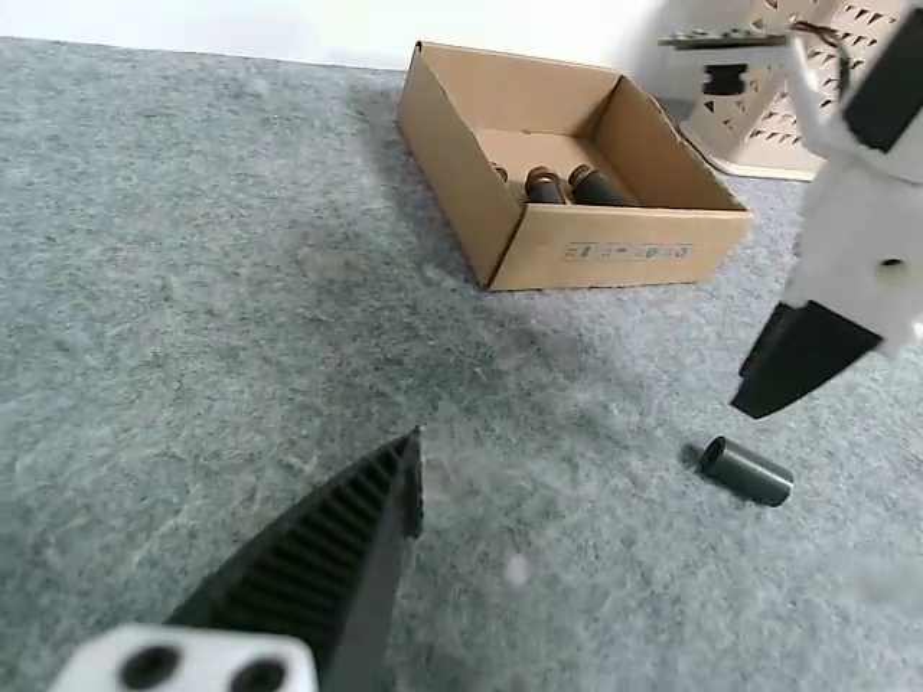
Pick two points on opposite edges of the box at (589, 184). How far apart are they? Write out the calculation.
Real size ≈ 18.5 cm
Opposite edges: (415, 159), (742, 206)
Apparent size = √((742 - 415)² + (206 - 159)²) = 330 px
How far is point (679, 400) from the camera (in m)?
0.312
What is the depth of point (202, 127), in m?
0.335
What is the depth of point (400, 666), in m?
0.192
